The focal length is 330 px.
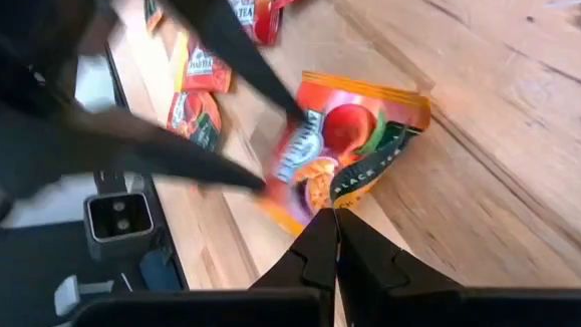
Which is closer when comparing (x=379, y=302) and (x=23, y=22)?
(x=379, y=302)

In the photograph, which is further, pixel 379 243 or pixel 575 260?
pixel 575 260

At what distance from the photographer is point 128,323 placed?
0.118 feet

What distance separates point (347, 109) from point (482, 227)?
6.8cm

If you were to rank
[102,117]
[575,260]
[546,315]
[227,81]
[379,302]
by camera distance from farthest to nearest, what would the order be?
[227,81], [102,117], [575,260], [379,302], [546,315]

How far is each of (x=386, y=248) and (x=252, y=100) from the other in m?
0.169

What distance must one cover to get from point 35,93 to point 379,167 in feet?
0.412

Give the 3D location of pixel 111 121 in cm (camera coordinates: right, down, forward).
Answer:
(-6.9, -1.6, 12.9)

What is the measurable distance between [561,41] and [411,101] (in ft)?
0.178

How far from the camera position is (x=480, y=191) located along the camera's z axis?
0.119 m

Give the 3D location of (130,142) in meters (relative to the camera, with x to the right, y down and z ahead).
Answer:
(-0.058, -0.008, 0.122)

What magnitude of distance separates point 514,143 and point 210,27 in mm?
126

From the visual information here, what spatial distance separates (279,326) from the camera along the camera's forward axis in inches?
1.40

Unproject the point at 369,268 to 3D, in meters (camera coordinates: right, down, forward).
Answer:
(0.016, 0.021, 0.066)

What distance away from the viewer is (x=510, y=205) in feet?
0.368

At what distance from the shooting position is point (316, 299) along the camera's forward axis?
3.4 cm

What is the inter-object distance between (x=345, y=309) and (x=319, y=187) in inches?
1.75

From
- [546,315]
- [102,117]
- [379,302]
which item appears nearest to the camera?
[546,315]

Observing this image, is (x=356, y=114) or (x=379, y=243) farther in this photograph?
(x=356, y=114)

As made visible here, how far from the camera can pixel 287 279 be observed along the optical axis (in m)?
0.061

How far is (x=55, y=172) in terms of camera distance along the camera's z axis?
0.113 m

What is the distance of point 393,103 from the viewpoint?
10.5 cm

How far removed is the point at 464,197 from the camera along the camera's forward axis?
12.3 cm
